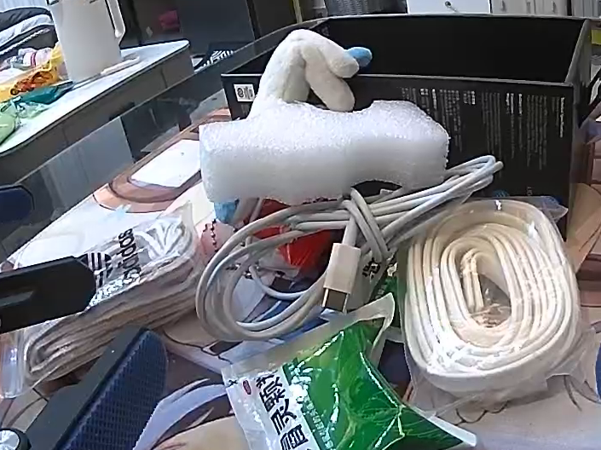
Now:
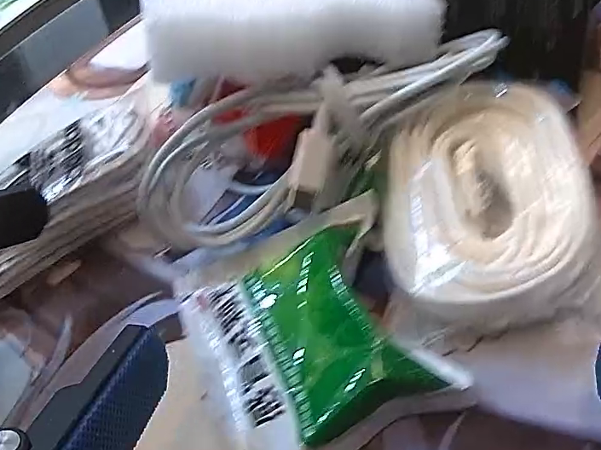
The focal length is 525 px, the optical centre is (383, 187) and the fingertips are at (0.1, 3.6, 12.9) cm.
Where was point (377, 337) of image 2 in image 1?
[398, 405]
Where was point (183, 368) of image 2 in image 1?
[231, 439]
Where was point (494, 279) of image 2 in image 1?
[495, 358]
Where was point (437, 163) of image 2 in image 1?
[447, 267]
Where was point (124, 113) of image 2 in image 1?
[174, 226]
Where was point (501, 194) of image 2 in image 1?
[501, 290]
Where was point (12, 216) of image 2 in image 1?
[55, 286]
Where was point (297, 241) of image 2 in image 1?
[330, 335]
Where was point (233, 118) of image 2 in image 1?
[271, 234]
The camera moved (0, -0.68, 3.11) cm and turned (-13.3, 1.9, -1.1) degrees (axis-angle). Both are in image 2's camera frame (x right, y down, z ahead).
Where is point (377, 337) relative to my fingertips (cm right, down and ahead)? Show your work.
Same point in image 1: (398, 405)
Lens distortion: too large to triangulate
Depth by eye ≈ 11.9 cm
Right of the camera = (x − centre x) × depth / focal length = (377 − 383) × 11.9 / 525 = -0.1 cm
Down from the camera = (y − centre y) × depth / focal length = (337 − 187) × 11.9 / 525 = 3.4 cm
Offset = (right, down, depth) − fingertips = (-0.1, 3.4, 11.9) − (0.1, 3.6, 12.9) = (-0.2, -0.2, -1.0) cm
Between the fingers? yes
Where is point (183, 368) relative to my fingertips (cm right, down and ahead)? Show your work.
Same point in image 1: (231, 439)
Lens distortion: too large to triangulate
Depth by eye ≈ 13.7 cm
Right of the camera ≈ -5.8 cm
Down from the camera ≈ 5.2 cm
Offset = (right, down, depth) − fingertips = (-5.8, 5.2, 13.7) − (0.1, 3.6, 12.9) = (-5.9, 1.6, 0.8) cm
Between the fingers? no
